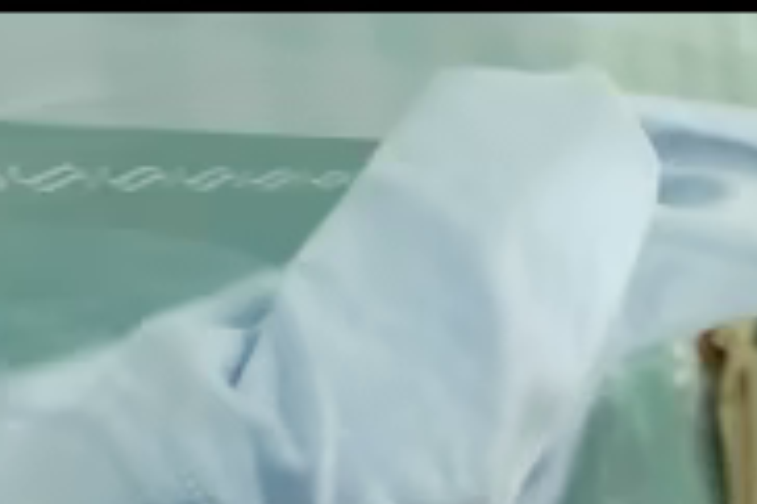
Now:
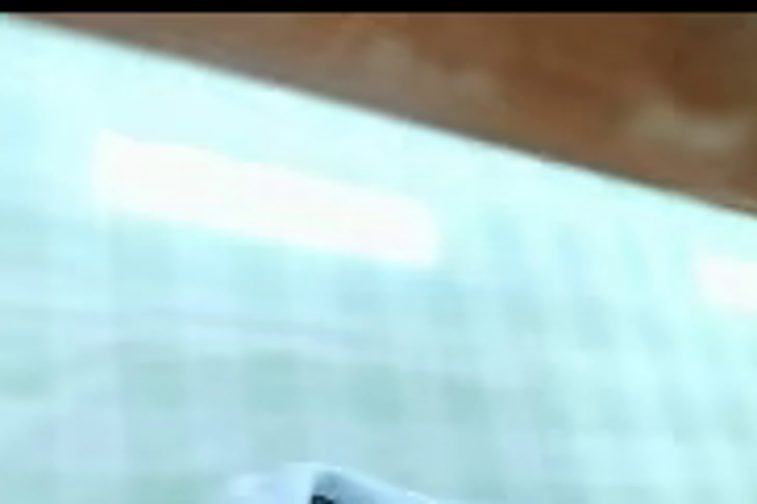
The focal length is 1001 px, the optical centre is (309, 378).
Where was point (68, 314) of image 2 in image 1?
out of view
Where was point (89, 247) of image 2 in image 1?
out of view
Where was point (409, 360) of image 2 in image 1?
out of view
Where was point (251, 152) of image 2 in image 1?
out of view
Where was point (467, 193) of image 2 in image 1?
out of view
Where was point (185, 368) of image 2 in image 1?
out of view
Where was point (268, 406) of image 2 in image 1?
out of view
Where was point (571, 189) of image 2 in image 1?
out of view
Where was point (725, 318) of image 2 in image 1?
out of view
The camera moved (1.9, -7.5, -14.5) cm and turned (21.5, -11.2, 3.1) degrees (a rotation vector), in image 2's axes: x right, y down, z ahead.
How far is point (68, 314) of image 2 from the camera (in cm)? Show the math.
Match in image 1: out of view, so can't triangulate
Depth ≈ 52.3 cm
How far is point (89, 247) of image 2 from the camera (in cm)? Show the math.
Match in image 1: out of view, so can't triangulate
Depth ≈ 54.7 cm
